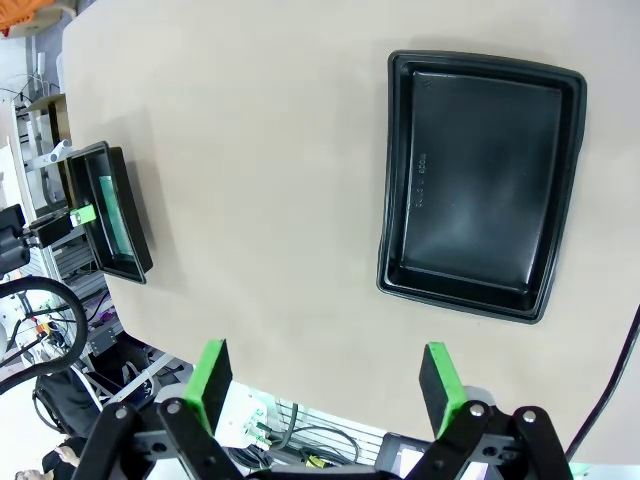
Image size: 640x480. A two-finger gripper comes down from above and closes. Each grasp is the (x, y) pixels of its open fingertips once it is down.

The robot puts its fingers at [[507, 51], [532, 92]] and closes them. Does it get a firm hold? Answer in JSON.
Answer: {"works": false, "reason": "off_balance"}

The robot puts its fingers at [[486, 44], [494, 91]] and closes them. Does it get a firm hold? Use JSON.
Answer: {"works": true}

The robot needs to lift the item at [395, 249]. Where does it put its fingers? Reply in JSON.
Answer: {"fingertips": [[537, 196], [574, 204]]}

